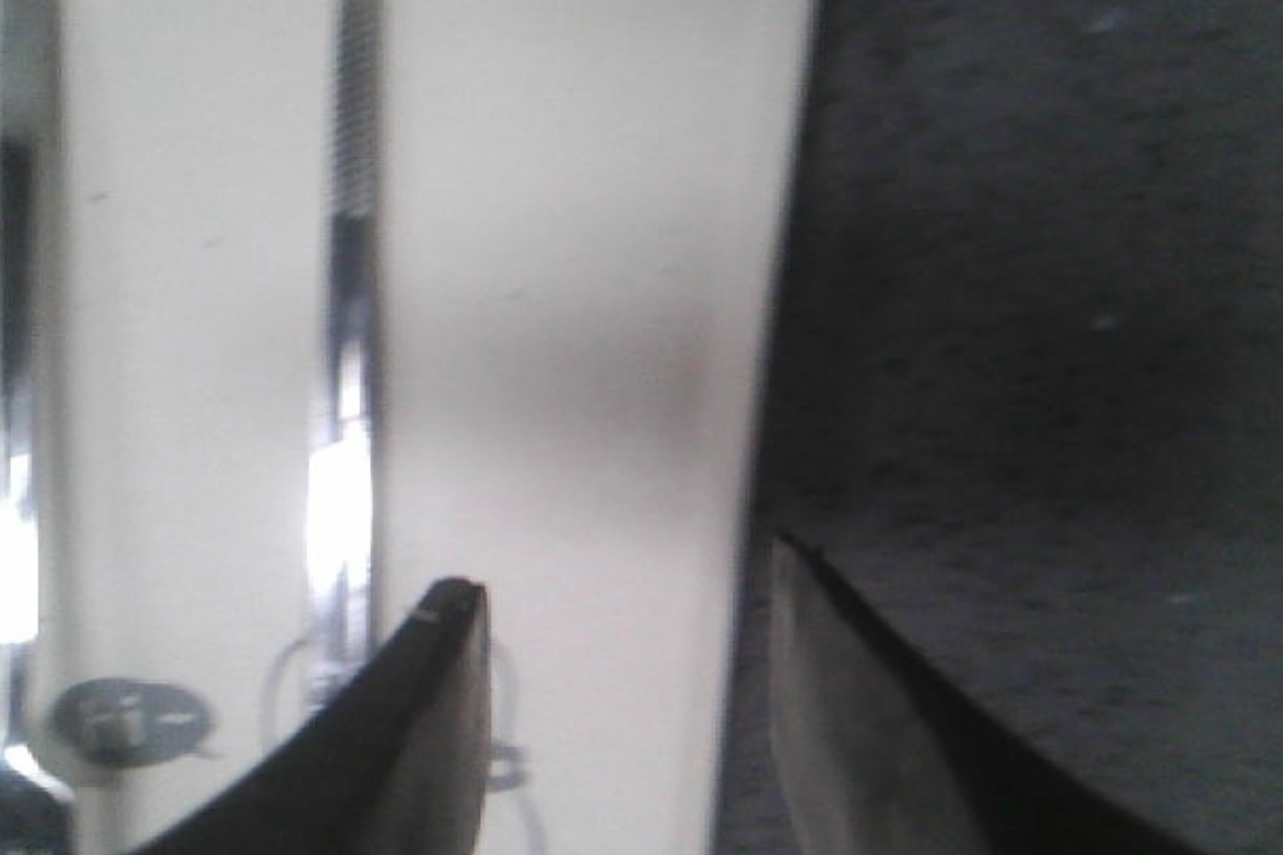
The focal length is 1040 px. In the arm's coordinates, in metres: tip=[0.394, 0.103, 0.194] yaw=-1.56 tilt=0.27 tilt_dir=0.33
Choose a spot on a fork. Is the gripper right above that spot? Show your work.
Fork: pixel (11, 811)
Spot straight below the gripper: (676, 496)
Gap right in the image ≈ -0.120 m
Gap up in the image ≈ -0.053 m
Image right, in the arm's axes = (cos(yaw), sin(yaw)) = (cos(-1.56), sin(-1.56)) = (0.011, -1.000)
Image up, in the arm's axes = (-sin(yaw), cos(yaw)) = (1.000, 0.011)
Move = gap right · image right + gap up · image up = -0.120 · (0.011, -1.000) + (-0.053) · (1.000, 0.011) = (-0.054, 0.119) m
Target = tip + move = (0.394, 0.103) + (-0.054, 0.119) = (0.340, 0.222) m
Distance to move = √((-0.054)² + 0.119²) = 0.131 m
Lined up (within 0.02 m)? 0.131 ≥ 0.02, so no
